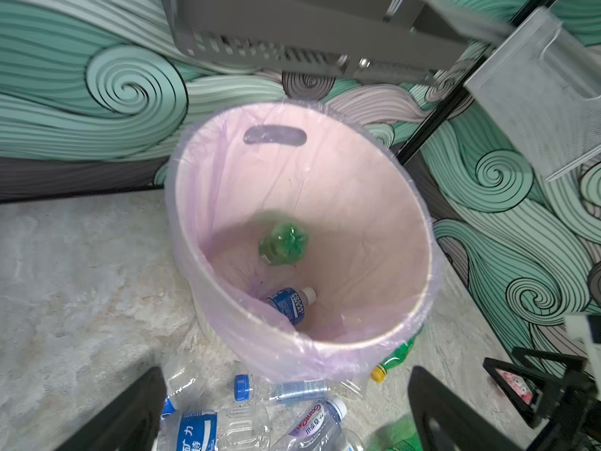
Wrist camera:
**Question:** Estimate depth: the blurred green bottle at pixel (283,243).
(A) 0.283 meters (B) 1.185 meters (C) 0.457 meters (D) 0.736 meters
**Answer:** C

**Question:** what depth is pixel (255,339) at
(A) 0.194 meters (B) 0.130 meters
**Answer:** A

**Question:** Using depth, how far is the blue-labelled bottle at pixel (289,304) from the blurred green bottle at pixel (283,243)?
(A) 0.025 meters (B) 0.101 meters (C) 0.201 meters (D) 0.050 meters
**Answer:** B

**Question:** Of the two, the blue-labelled bottle at pixel (289,304) and pixel (429,349), which is closest to the camera?
(A) pixel (429,349) (B) the blue-labelled bottle at pixel (289,304)
**Answer:** B

**Question:** How far from the camera would you say pixel (188,245) is?
(A) 0.099 meters (B) 0.177 meters (C) 0.055 meters (D) 0.318 meters
**Answer:** B

**Question:** Can you measure pixel (147,304) to pixel (117,360)?
(A) 0.084 meters (B) 0.142 meters (C) 0.241 meters
**Answer:** A

**Question:** If I'm looking through this camera, how far away is pixel (204,65)?
(A) 0.405 meters (B) 0.190 meters
**Answer:** A

